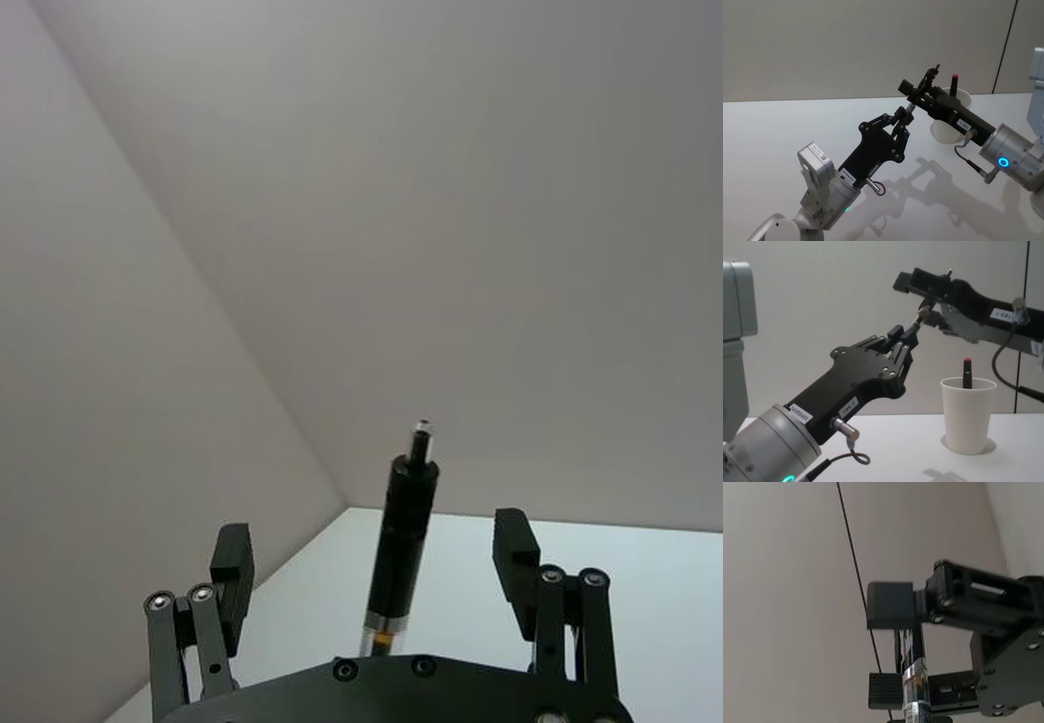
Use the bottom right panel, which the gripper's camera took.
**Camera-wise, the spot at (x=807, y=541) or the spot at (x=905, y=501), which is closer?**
The spot at (x=807, y=541)

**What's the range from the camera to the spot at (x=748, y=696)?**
~46.3 centimeters

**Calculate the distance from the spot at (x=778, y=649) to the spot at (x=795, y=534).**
~15.0 centimeters

